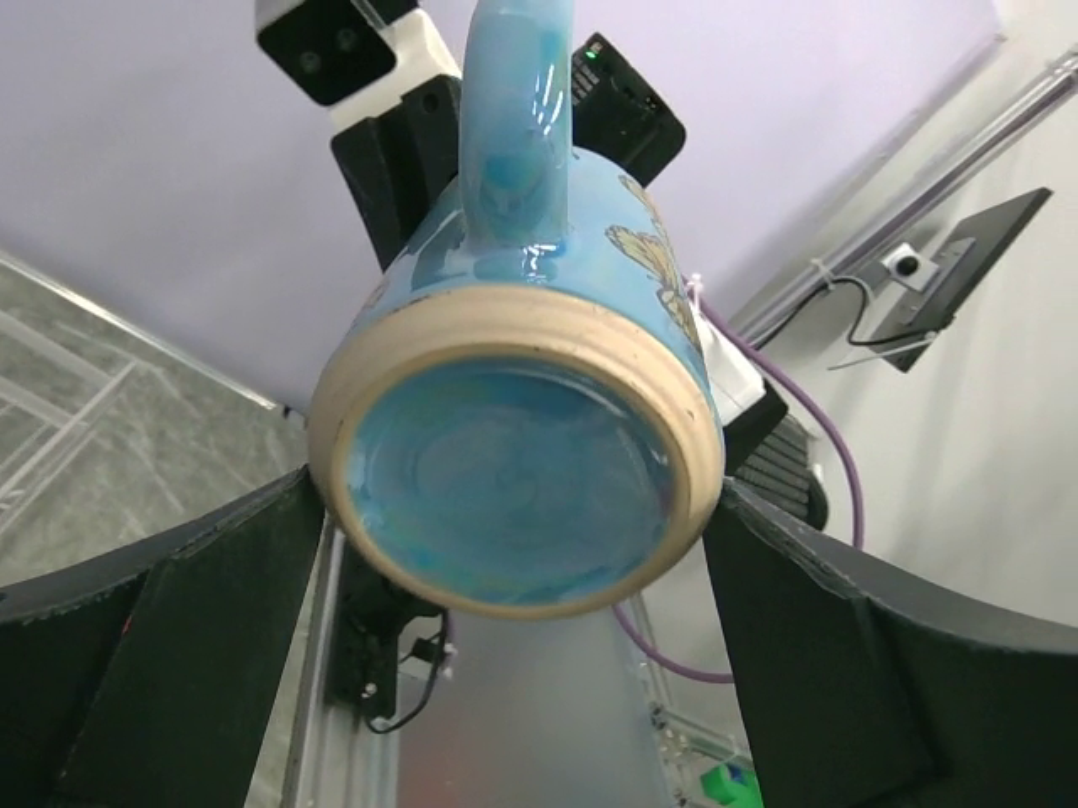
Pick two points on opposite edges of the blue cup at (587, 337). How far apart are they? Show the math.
Physical size ≈ 7.0 cm
Edges: (397, 257), (708, 388)
Apparent size = √((708 - 397)² + (388 - 257)²) = 337 px
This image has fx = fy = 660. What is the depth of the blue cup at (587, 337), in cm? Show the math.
Depth = focal length × physical size / apparent size = 660 × 7.0 / 337 = 13.7 cm
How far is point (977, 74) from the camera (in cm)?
77.7
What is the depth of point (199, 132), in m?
0.637
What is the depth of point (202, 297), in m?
0.733
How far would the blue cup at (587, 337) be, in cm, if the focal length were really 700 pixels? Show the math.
Depth = focal length × physical size / apparent size = 700 × 7.0 / 337 = 14.5 cm
